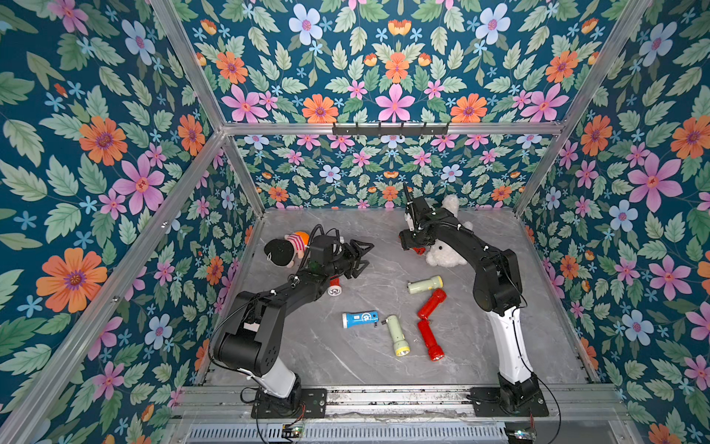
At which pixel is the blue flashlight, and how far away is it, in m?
(348, 319), 0.862 m
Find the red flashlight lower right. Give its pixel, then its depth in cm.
(436, 352), 80.6 cm
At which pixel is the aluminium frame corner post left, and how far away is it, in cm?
(173, 24), 70.8 cm
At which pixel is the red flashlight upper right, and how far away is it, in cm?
(439, 296), 92.6 cm
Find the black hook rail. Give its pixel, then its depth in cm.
(357, 132), 93.7 cm
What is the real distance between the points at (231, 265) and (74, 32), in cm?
73.9
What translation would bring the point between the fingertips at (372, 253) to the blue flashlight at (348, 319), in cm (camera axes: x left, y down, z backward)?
7.6, 20.9, 2.7
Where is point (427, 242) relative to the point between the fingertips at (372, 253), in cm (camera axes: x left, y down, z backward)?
-18.8, -3.5, -3.7
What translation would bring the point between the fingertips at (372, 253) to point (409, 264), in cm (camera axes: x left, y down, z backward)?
-14.3, 5.4, -15.0
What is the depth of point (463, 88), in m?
0.86
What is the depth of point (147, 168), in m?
0.67
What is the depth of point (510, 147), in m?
1.03
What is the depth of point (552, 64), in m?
0.81
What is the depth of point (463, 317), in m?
0.92
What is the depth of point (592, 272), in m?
0.86
